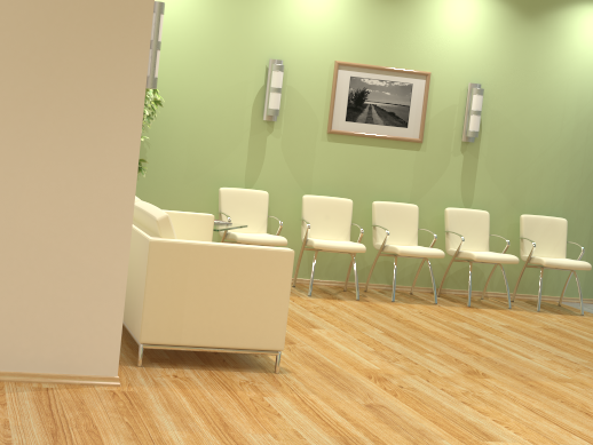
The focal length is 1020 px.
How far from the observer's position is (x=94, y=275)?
17.1ft

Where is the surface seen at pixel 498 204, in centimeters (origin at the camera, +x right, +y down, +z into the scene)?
(203, -19, 1053)

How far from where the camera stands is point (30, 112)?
5.01 m

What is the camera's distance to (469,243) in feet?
33.6

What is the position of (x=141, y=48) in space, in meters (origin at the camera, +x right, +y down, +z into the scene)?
(-0.80, -0.89, 5.15)

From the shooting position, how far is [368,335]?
763 cm

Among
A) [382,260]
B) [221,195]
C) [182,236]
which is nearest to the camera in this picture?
[182,236]

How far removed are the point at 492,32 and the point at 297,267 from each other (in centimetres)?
309

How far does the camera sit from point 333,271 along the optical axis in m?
10.1

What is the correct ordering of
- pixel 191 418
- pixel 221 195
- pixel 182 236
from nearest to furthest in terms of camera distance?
pixel 191 418 < pixel 182 236 < pixel 221 195

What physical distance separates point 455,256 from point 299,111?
204cm

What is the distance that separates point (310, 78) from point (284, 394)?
4771 mm

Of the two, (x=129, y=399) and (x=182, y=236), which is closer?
(x=129, y=399)

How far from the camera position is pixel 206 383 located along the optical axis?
5596 mm

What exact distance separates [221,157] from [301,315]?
6.82 ft

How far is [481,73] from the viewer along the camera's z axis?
1031 centimetres

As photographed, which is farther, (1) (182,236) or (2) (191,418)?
(1) (182,236)

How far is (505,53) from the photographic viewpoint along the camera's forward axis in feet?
34.0

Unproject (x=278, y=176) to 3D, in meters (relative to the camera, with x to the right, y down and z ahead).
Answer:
(-0.17, -0.44, 9.76)

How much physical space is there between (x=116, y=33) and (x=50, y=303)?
1428mm

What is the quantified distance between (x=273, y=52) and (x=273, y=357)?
3986 millimetres

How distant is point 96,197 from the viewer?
5163 millimetres

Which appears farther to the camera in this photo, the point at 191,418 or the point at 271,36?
the point at 271,36
